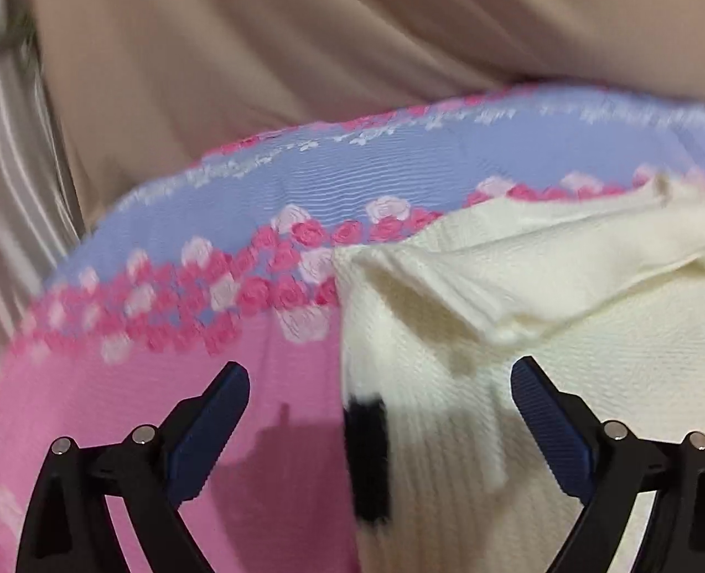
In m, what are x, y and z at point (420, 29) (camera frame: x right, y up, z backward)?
(0.084, 0.336, -0.348)

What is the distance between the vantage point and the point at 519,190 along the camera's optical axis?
0.939 ft

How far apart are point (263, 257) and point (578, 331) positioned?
0.819 feet

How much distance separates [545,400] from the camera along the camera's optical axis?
0.084 metres

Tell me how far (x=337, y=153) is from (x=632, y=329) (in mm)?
342

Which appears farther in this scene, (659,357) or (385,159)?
(385,159)

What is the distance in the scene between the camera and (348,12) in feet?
1.044

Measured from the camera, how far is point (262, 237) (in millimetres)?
311

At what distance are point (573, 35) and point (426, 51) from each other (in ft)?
0.693

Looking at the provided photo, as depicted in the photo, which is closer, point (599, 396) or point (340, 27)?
point (599, 396)

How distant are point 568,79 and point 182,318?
0.604m

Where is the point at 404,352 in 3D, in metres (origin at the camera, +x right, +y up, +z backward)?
(0.025, -0.032, -0.164)

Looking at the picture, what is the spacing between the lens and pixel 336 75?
384 mm

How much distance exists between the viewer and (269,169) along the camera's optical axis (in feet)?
1.267

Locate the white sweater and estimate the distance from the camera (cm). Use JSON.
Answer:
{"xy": [573, 346], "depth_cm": 14.8}

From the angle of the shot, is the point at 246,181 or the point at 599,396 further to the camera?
the point at 246,181

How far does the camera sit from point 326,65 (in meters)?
0.372

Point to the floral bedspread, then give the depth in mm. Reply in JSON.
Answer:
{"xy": [268, 213], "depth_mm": 333}

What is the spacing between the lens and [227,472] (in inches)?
6.44
